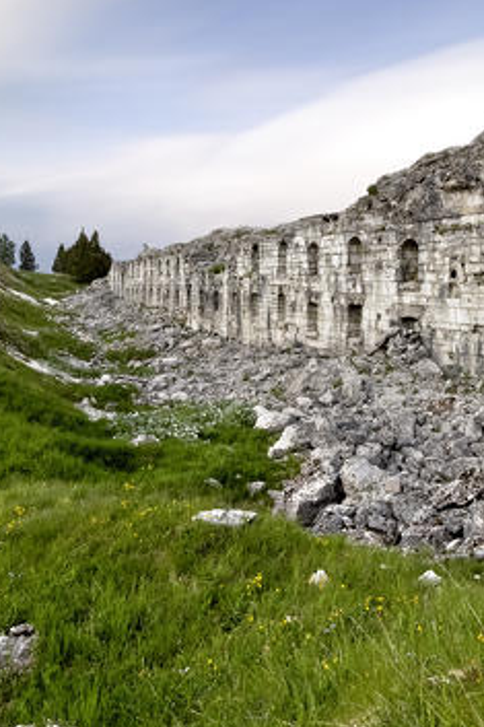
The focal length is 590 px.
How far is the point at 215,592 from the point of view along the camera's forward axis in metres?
6.14

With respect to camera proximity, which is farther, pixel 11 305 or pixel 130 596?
pixel 11 305

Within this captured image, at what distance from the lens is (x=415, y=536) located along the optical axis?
26.4 feet

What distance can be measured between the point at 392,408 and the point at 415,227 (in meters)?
7.53

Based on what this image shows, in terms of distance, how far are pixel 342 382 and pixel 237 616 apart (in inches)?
453

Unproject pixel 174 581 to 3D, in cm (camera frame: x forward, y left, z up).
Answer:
(626, 62, -206)

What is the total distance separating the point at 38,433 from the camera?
1176 cm

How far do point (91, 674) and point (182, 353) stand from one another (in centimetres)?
2585

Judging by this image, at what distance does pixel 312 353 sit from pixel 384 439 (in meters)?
13.1

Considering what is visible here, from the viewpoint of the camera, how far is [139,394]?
68.1 feet

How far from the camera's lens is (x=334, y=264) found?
22.7 metres

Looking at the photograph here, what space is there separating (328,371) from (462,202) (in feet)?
83.5

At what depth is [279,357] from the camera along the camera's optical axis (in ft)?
81.5

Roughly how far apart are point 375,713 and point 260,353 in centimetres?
2426

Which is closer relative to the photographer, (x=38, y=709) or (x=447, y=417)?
(x=38, y=709)

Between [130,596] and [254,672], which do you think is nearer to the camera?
[254,672]

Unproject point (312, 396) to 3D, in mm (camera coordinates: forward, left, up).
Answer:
(16493, -1972, -838)

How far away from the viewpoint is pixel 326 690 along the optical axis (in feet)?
13.1

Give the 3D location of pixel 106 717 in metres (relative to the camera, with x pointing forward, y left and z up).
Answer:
(4.51, 0.87, -2.31)

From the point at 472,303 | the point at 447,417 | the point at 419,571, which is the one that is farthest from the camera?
the point at 472,303

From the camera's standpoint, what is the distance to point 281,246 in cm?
2736

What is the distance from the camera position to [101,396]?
65.2 ft

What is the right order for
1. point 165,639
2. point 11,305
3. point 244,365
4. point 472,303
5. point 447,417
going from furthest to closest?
1. point 11,305
2. point 244,365
3. point 472,303
4. point 447,417
5. point 165,639
